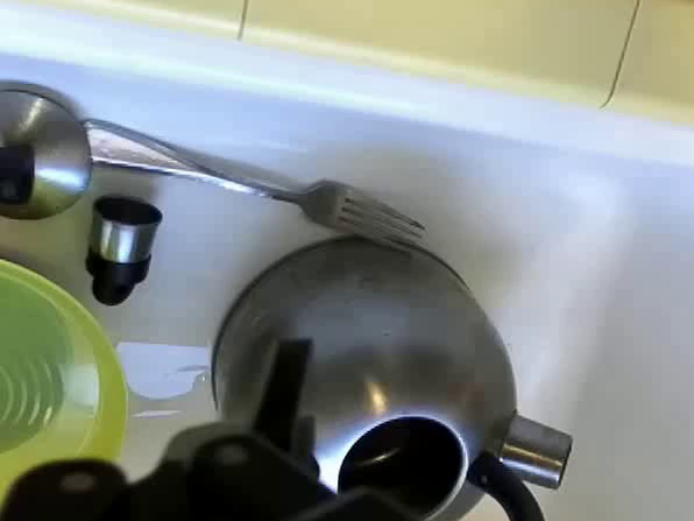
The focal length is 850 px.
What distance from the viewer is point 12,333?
47.6 centimetres

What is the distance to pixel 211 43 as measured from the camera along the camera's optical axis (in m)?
0.317

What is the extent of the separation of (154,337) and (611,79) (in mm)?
329

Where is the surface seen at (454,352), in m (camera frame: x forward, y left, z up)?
(0.514, -0.065, -0.056)

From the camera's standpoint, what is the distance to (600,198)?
557 millimetres

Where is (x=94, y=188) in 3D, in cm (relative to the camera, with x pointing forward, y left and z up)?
(50.1, 14.5, 4.2)

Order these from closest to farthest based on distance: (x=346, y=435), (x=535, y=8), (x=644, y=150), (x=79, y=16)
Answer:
(x=79, y=16)
(x=535, y=8)
(x=644, y=150)
(x=346, y=435)

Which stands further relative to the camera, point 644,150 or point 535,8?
point 644,150

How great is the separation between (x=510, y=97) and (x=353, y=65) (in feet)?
0.222

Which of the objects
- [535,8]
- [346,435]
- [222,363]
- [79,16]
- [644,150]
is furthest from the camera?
[222,363]

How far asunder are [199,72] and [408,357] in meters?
0.233

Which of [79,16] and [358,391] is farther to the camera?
[358,391]

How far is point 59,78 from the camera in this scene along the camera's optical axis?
0.472m

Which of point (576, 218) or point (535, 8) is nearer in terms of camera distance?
point (535, 8)

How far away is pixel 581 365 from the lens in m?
0.611

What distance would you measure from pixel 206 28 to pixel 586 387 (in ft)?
1.356

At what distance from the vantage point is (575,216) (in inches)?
22.41

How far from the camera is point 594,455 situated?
1.995 feet

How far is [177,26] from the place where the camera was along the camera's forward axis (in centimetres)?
31.1

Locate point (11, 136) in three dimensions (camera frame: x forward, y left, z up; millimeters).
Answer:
(466, 179, 66)

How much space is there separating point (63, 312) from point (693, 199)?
370mm

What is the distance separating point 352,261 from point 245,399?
11.1 cm

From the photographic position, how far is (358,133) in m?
0.519
